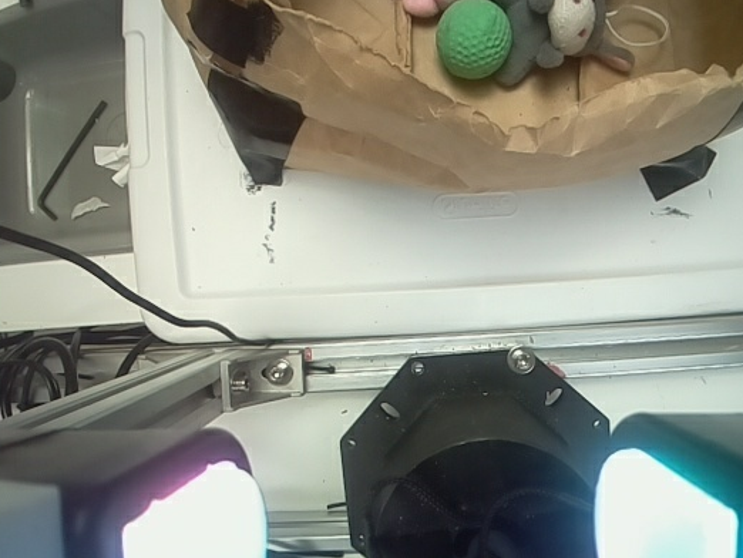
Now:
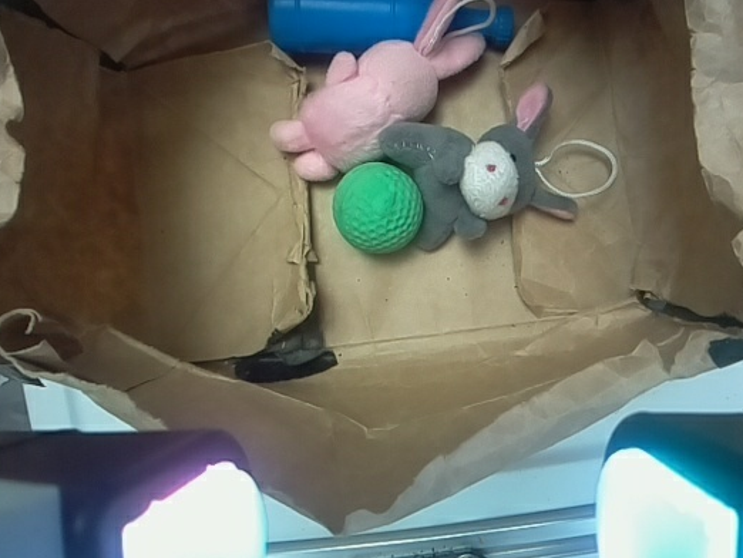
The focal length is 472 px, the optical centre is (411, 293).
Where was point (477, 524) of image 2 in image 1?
[528, 328]
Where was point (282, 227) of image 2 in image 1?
[383, 55]
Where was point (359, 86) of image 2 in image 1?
out of view
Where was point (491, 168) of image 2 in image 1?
[577, 1]
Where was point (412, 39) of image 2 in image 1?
out of view
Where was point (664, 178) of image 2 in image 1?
[710, 45]
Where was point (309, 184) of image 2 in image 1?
[413, 19]
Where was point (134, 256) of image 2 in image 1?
hidden
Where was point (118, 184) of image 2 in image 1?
hidden
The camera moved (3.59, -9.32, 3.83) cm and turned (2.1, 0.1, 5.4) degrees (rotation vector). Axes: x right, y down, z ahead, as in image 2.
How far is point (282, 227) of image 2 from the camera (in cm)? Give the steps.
Same point in image 1: (383, 55)
Lens distortion: small
Corrected for the turn = (383, 55) rotated by (-2.1, -0.1, -5.4) degrees = (362, 80)
Disparity in y = 80 - 227 = -147 px
Pixels from centre = 80 - 293 = -213 px
Depth = (focal length * move down - pixels from centre * move ahead) / disparity = (472 * (-9.32) - (-213) * 3.83) / (-147) = (-4399.04 - (-815.79)) / (-147) = -3583.25 / (-147) = 24.4 cm
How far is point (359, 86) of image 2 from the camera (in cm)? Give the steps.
Same point in image 1: out of view, so can't triangulate
Depth: about 20.2 cm
